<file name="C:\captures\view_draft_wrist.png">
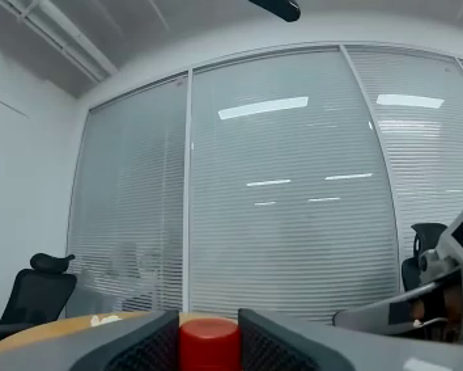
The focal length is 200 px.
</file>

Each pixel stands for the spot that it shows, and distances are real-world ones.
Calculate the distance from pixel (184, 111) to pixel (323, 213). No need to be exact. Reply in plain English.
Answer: The straight-line distance between pixel (184, 111) and pixel (323, 213) is 1079 mm.
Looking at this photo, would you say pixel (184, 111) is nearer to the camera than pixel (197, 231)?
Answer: no
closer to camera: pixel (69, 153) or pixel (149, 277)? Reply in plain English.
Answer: Checking pixel (69, 153) against pixel (149, 277), the one with less depth is pixel (149, 277).
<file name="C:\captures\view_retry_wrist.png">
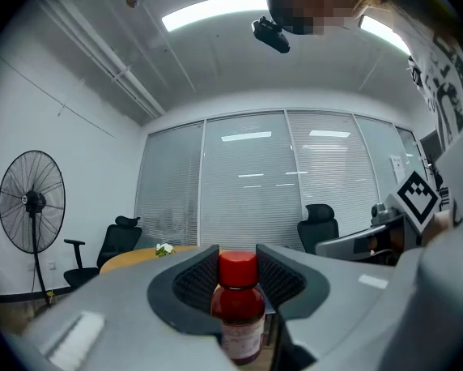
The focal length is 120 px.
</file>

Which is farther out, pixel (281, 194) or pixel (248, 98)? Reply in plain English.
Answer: Comparing pixel (248, 98) and pixel (281, 194), the more distant object is pixel (248, 98).
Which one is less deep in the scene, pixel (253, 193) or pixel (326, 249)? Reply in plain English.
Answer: For pixel (253, 193) versus pixel (326, 249), closer to the camera is pixel (326, 249).
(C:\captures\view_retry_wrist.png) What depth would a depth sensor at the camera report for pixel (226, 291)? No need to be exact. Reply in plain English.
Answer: The depth of pixel (226, 291) is 91 mm.
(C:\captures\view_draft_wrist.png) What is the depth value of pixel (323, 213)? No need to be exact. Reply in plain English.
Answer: The distance between the lens and pixel (323, 213) is 943 mm.
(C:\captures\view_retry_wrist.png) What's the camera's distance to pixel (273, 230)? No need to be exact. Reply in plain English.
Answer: Seen from the camera, pixel (273, 230) lies at a depth of 1141 mm.
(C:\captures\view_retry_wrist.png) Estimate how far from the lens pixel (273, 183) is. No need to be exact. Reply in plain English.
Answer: The estimated depth of pixel (273, 183) from the camera is 1254 mm.
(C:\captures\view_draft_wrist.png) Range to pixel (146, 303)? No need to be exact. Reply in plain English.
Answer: The camera is separated from pixel (146, 303) by 972 mm.
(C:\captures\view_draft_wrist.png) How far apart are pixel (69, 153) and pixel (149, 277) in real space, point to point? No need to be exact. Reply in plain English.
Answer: Going straight from pixel (69, 153) to pixel (149, 277) covers 1452 mm.
